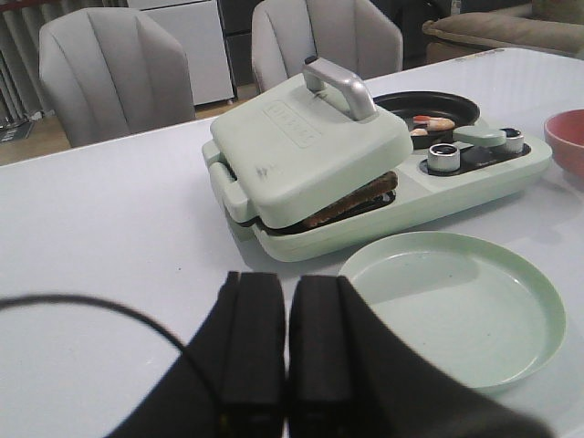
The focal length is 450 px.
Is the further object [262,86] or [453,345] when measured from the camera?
[262,86]

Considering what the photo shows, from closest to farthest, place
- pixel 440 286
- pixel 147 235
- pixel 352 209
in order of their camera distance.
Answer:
pixel 440 286
pixel 352 209
pixel 147 235

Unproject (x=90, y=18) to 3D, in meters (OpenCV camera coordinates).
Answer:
(-0.698, -0.622, 1.559)

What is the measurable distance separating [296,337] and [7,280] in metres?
0.528

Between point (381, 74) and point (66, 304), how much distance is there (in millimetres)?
1181

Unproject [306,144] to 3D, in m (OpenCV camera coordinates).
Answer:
(0.013, -0.054, 0.447)

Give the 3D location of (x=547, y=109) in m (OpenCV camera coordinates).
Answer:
(0.425, -0.150, 0.754)

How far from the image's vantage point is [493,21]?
1.671m

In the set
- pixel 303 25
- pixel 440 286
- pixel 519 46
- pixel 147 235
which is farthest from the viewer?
pixel 519 46

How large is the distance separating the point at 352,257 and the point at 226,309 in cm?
34.5

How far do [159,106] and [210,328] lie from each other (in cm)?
169.6

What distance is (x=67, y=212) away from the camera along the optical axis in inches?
24.89

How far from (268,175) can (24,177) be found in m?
0.533

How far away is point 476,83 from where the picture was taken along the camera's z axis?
2.951 ft

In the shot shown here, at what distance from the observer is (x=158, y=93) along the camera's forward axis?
65.00 inches

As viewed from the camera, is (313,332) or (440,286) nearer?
(313,332)

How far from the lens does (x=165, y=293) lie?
1.502ft

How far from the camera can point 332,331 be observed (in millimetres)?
92

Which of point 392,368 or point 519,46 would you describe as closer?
point 392,368

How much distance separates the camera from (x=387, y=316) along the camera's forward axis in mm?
388

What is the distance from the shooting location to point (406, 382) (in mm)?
69

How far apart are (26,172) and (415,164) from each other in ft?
2.120

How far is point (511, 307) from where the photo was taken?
38.0cm
